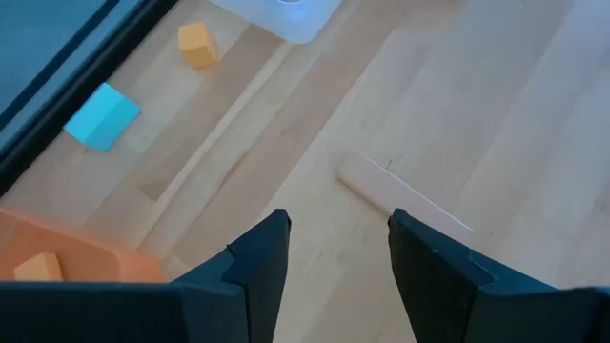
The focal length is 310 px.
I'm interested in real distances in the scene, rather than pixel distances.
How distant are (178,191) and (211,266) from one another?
0.850 ft

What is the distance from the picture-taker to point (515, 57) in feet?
1.012

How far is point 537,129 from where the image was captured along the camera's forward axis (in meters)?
0.286

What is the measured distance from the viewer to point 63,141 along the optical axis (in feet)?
1.091

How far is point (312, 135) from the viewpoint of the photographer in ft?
1.007

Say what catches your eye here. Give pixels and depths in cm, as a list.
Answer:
- long wooden block [400,191]: 28.1 cm

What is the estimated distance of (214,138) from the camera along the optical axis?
1.037 ft

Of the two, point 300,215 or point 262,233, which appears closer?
point 262,233

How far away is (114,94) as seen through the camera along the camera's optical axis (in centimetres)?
30.9

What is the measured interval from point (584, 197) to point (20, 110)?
566 mm

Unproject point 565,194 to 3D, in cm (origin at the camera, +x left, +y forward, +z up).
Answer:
(-22.7, 26.8, -1.7)

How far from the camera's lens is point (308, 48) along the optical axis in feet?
1.099

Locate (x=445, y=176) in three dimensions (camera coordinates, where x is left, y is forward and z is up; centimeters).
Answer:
(-12.7, 28.3, -0.2)

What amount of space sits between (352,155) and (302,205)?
0.220 ft

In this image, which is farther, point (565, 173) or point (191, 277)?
point (565, 173)

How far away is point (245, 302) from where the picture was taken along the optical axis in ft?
0.212

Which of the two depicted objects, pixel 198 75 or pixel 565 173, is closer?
pixel 565 173

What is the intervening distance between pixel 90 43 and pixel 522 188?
476 mm
